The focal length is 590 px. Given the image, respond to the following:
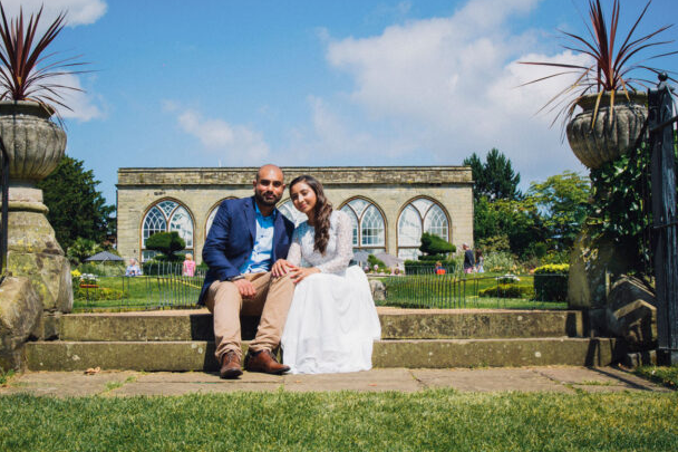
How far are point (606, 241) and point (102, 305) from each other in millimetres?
5189

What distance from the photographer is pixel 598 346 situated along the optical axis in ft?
15.0

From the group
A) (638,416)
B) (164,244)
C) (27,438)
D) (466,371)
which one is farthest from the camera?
(164,244)

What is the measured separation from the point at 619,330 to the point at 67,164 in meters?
37.3

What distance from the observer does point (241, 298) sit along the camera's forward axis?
4.45 m

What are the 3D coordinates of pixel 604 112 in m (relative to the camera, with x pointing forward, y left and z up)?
(5.00, -2.19, 0.94)

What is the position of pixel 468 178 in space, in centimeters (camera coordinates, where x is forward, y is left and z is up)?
(2999, -648, 239)

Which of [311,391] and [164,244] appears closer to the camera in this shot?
[311,391]

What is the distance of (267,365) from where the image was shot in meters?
4.08

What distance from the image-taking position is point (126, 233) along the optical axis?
93.0 feet

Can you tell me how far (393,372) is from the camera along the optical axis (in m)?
4.24

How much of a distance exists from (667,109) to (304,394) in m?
3.41

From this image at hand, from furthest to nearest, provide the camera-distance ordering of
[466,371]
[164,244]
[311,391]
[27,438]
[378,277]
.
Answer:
[164,244] → [378,277] → [466,371] → [311,391] → [27,438]

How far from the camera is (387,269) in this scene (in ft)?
77.5

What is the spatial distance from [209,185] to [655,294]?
2594 centimetres

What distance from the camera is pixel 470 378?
157 inches

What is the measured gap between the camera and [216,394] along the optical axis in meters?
3.20

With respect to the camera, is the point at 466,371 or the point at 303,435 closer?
the point at 303,435

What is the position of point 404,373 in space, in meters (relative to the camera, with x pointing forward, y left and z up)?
(4.19, -0.46, -1.04)

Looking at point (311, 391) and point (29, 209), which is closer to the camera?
point (311, 391)

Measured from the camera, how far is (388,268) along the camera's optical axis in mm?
24169

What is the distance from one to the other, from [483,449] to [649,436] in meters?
0.74

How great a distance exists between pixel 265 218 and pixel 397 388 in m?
2.00
